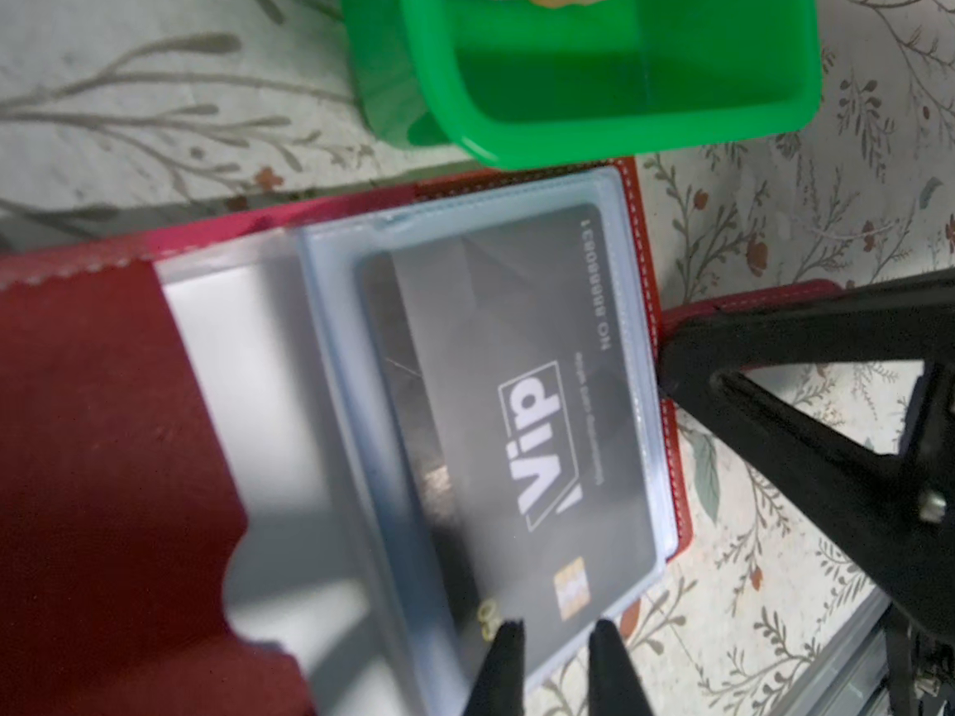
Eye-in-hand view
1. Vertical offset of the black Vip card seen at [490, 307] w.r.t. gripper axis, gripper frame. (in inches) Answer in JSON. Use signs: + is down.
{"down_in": -1.8}
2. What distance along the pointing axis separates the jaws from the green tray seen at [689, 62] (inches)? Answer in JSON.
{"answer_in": 3.4}
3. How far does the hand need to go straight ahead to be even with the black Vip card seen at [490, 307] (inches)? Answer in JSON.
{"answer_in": 1.4}
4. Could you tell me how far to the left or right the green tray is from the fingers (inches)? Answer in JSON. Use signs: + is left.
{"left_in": -1.3}
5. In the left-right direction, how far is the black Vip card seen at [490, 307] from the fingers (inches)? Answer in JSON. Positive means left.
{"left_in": 0.4}
